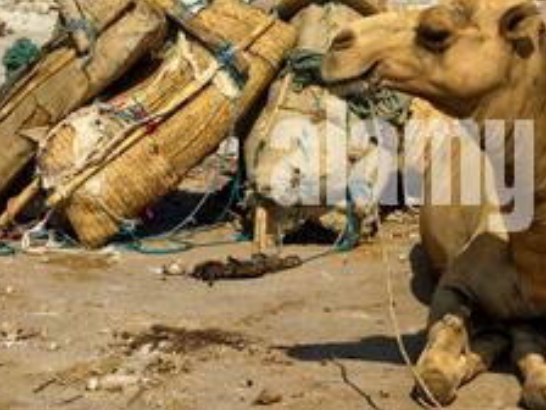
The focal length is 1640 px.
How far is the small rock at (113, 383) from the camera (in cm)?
696.5
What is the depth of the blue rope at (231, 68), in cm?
975.0
